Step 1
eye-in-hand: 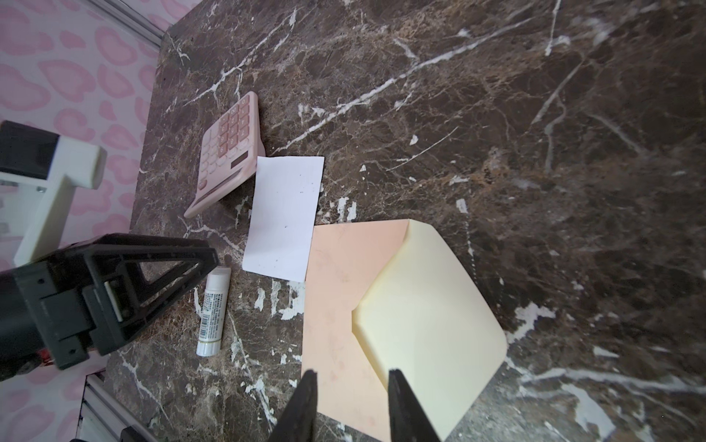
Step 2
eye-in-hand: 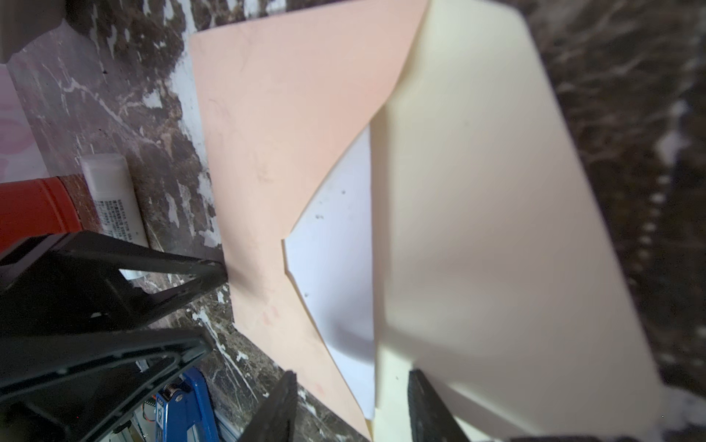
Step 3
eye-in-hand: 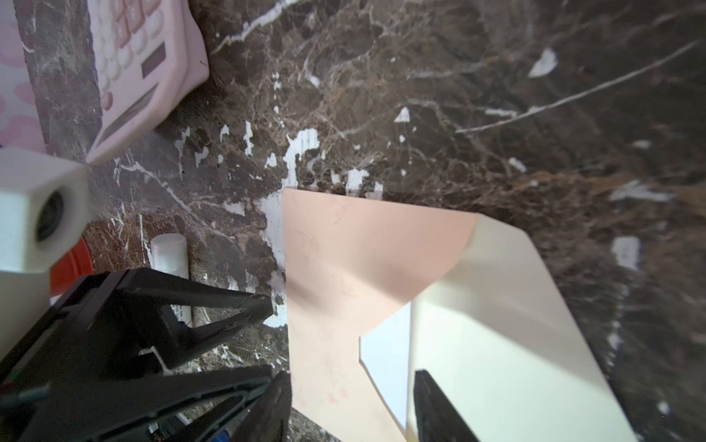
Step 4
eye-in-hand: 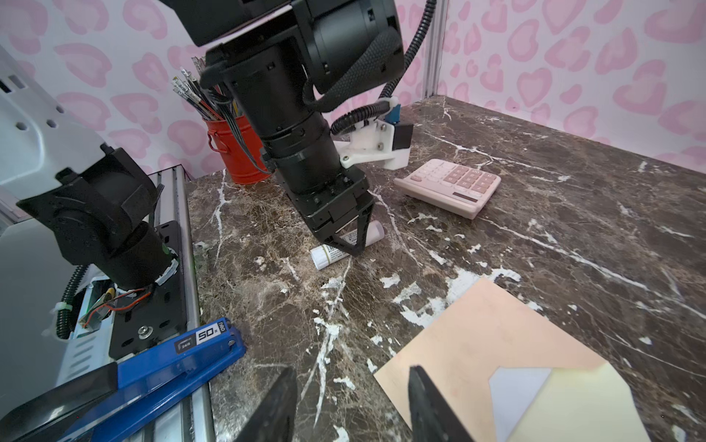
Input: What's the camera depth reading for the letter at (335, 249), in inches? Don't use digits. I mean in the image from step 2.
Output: Four inches.
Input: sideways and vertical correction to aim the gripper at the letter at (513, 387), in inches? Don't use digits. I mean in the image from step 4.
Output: Right five inches / down five inches.
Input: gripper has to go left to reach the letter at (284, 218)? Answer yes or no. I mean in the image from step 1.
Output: Yes.
